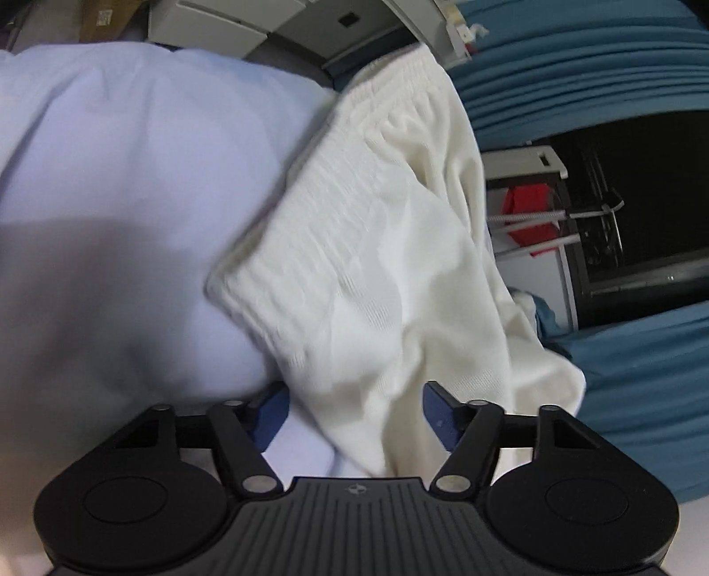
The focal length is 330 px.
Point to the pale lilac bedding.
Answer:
(111, 186)

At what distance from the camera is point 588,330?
4.317ft

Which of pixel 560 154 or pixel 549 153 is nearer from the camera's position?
pixel 549 153

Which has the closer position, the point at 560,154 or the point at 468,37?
the point at 468,37

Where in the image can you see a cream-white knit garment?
[390, 248]

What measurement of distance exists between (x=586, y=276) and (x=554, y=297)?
9.16 inches

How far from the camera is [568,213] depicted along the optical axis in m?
1.155

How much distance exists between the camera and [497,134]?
1.384m

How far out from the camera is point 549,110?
1236 mm

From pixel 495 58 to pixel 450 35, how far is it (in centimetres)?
45.7

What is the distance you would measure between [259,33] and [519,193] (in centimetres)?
122.0

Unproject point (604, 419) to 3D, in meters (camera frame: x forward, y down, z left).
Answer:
(1.382, 0.604, -1.336)

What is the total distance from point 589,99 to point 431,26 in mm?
865

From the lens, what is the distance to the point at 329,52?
1.521 meters

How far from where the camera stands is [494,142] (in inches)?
55.47

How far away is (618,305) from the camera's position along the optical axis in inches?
56.33

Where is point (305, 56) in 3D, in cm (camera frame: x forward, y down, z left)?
(147.8, -141.7, 29.7)

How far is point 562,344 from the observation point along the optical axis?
1.371 meters
